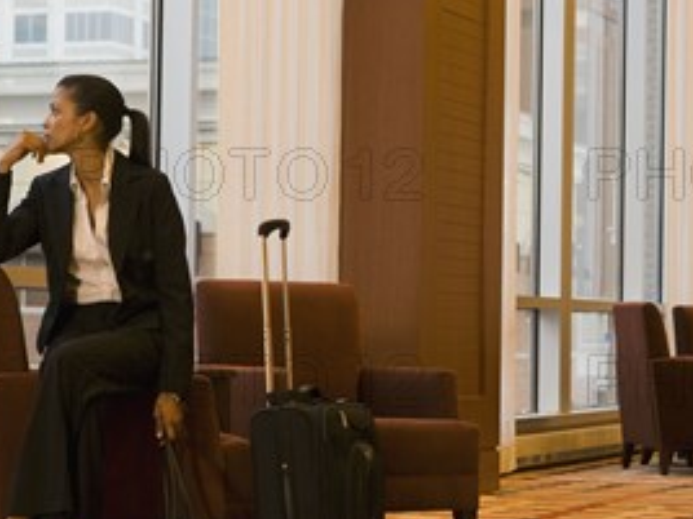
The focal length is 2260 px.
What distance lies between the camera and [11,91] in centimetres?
780

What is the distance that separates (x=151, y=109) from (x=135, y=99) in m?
0.09

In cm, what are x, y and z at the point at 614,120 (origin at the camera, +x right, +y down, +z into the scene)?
(168, -88, 1418)

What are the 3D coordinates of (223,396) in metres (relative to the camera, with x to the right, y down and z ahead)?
(-0.37, 0.41, 6.83)

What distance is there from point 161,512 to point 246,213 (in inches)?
107

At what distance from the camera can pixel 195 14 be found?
8.82 meters

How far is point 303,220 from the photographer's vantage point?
8881mm

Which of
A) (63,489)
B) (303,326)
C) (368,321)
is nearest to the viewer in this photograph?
(63,489)

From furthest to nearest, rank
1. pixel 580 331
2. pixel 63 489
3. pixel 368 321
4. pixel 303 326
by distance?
pixel 580 331, pixel 368 321, pixel 303 326, pixel 63 489

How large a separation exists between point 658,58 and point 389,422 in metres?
7.82

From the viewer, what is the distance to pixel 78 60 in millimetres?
8259

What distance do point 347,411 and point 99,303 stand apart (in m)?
0.74

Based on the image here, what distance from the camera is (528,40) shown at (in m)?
12.5

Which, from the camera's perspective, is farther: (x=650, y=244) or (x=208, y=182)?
(x=650, y=244)

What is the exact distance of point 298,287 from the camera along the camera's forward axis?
25.5ft

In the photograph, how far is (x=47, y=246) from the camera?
237 inches

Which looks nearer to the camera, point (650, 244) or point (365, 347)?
point (365, 347)

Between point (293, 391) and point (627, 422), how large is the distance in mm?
6122

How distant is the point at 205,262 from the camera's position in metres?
8.92

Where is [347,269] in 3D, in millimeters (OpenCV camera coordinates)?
(5, 42, 9251)

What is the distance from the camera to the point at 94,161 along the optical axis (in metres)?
6.03

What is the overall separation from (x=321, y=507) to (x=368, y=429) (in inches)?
12.3

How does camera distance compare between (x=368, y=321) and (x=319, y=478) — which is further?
(x=368, y=321)
